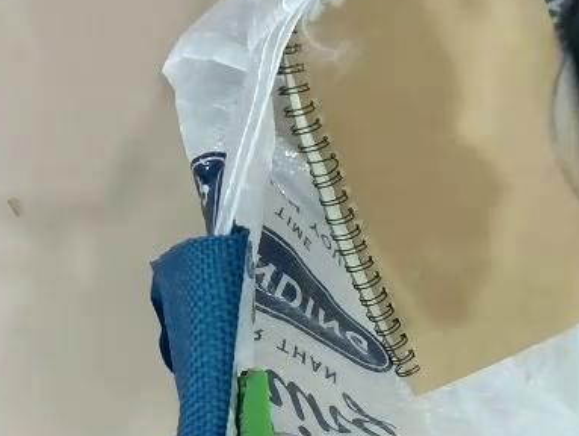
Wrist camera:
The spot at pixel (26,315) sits 0.33 m from the camera.
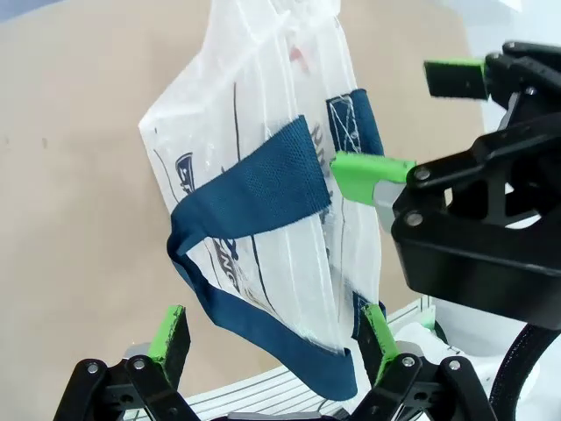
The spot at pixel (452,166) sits 0.09 m from the camera.
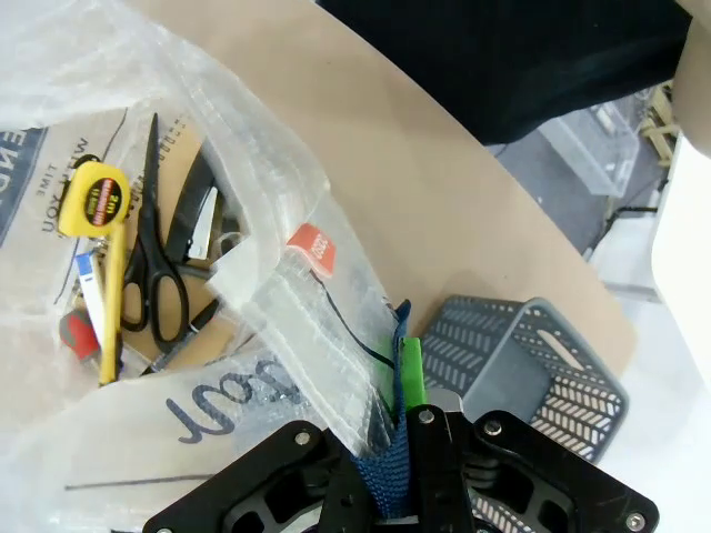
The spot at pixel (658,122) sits 1.66 m from the camera.
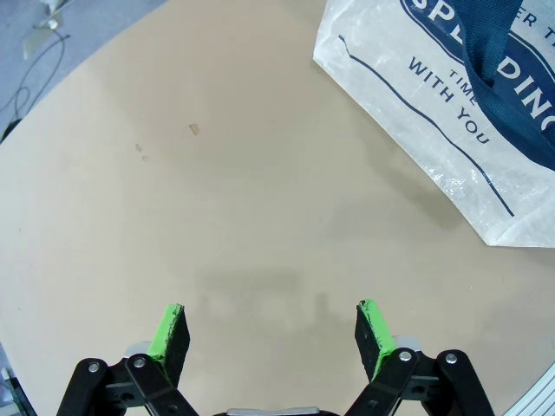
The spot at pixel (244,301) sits 0.24 m from the camera.
